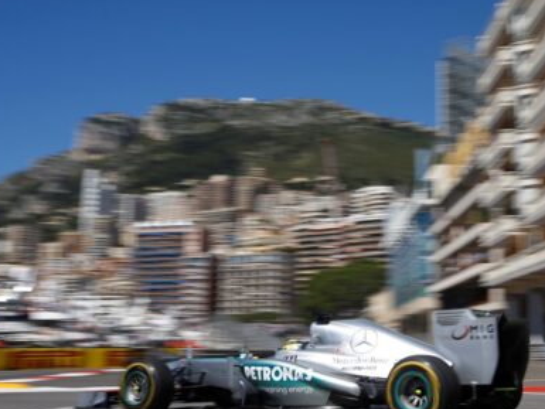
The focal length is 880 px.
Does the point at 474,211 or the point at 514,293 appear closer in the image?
the point at 514,293

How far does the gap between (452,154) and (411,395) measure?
6539 centimetres

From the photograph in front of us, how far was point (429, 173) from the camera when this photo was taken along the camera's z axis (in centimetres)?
7702

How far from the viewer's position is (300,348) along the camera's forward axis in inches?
359

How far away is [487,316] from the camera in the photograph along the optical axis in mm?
8112

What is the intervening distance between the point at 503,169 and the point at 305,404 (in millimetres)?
44205

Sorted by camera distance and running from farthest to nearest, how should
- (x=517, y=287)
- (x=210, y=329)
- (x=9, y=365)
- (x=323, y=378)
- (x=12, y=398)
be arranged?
(x=517, y=287)
(x=9, y=365)
(x=210, y=329)
(x=12, y=398)
(x=323, y=378)

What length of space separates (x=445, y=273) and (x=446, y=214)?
4808 mm

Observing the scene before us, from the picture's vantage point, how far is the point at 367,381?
8.39 metres

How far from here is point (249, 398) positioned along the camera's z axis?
9.20 m

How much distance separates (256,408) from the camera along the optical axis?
9.22m

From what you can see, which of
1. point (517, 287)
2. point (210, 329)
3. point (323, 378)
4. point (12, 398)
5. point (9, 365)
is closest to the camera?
point (323, 378)

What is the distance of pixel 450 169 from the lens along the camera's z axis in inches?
2808

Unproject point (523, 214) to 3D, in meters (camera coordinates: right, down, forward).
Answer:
(12.93, 0.51, 44.50)

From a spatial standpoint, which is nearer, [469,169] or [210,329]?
[210,329]

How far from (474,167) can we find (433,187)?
16191 mm

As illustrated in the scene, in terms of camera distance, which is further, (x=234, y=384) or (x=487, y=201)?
(x=487, y=201)

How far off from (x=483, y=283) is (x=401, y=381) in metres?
43.2

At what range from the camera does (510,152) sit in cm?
4874

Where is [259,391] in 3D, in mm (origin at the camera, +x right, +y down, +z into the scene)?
(-129, 1935, 9110)

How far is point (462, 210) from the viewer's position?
6317cm

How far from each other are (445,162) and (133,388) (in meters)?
66.9

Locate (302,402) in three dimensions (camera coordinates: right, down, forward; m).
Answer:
(0.30, 1.98, 8.75)
